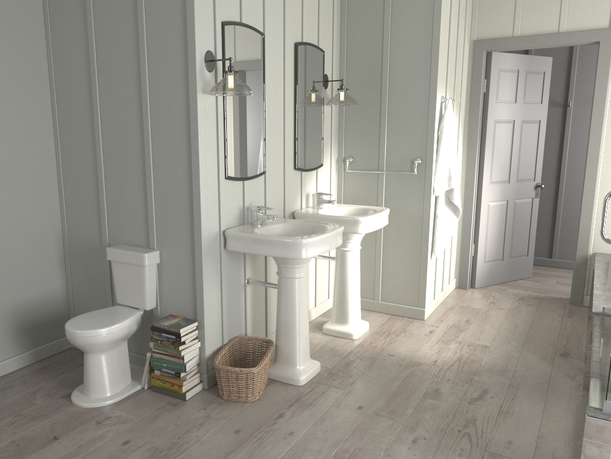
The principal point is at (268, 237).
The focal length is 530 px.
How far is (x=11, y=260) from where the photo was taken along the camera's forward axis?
3188 mm

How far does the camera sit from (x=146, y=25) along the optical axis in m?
2.81

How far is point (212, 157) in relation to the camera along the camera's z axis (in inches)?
113

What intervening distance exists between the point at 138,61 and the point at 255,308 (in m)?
1.63

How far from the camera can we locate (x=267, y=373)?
3093 millimetres

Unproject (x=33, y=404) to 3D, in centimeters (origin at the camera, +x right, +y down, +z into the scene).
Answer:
(-128, 91, 286)

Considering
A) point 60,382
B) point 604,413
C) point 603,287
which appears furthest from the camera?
point 603,287

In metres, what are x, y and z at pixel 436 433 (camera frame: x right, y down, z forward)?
(0.82, 0.95, 2.57)

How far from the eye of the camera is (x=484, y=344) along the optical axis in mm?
3634

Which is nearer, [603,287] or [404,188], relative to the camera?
[603,287]

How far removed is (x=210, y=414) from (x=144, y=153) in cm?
147

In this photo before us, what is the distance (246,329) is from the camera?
3315 millimetres

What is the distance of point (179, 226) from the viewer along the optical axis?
2.93 meters

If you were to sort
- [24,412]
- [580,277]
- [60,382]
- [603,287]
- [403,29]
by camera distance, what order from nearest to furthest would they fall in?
[24,412] < [60,382] < [603,287] < [403,29] < [580,277]

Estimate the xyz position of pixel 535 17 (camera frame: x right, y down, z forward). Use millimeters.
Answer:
(2154, -1777, 4251)

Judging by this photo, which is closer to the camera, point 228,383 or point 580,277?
point 228,383

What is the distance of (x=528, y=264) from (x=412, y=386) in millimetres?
2849

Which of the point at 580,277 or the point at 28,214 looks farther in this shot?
the point at 580,277

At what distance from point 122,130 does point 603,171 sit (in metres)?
3.69

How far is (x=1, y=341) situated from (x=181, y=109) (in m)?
1.79

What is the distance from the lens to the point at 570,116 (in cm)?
534

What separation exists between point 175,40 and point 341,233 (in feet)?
4.56

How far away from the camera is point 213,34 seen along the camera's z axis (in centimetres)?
278
